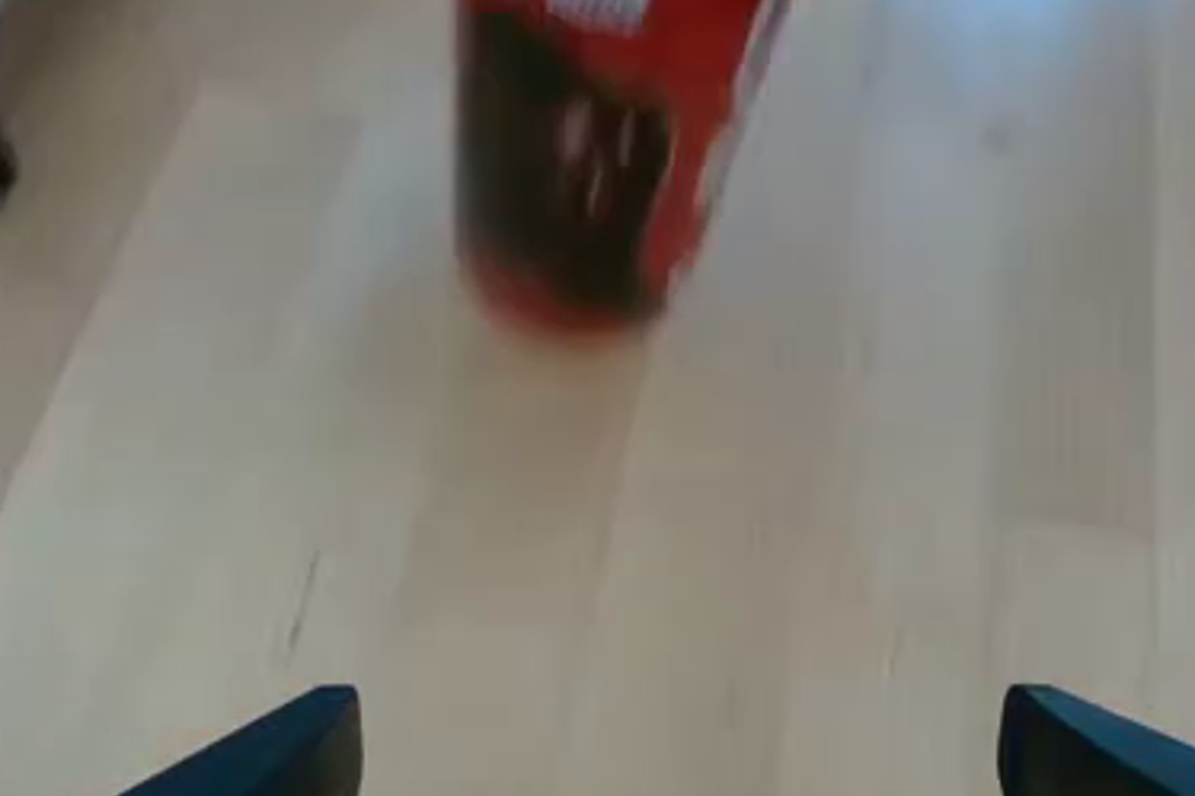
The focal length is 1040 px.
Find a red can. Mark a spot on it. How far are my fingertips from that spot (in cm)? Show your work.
Where the fingertips would meet: pixel (670, 729), depth: about 11.0 cm
Red can: pixel (611, 46), depth: about 19.6 cm
Forward = object depth - fingertip depth = 19.6 - 11.0 = 8.6 cm
Right of the fingertips: about -0.3 cm
Down from the fingertips: about -11.4 cm
Straight-line distance = sqrt(forward^2 + right^2 + down^2) = sqrt(8.6^2 + (-0.3)^2 + (-11.4)^2) = 14.3 cm
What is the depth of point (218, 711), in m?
0.228
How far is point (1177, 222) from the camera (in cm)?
31.0
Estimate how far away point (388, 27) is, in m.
0.303
